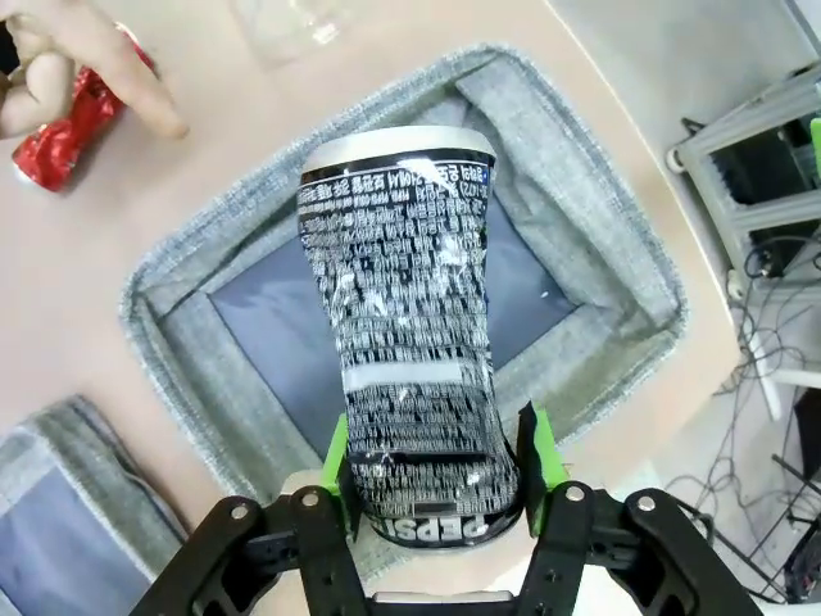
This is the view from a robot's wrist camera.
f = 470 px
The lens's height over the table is 0.316 meters.
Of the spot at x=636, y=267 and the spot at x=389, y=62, the spot at x=389, y=62 is lower.
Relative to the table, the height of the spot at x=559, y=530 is 0.233 meters.
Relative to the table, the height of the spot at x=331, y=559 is 0.233 meters.
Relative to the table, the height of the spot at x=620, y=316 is 0.032 meters.
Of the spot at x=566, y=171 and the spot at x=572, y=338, the spot at x=566, y=171 is higher.
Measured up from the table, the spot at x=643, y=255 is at 0.078 meters.
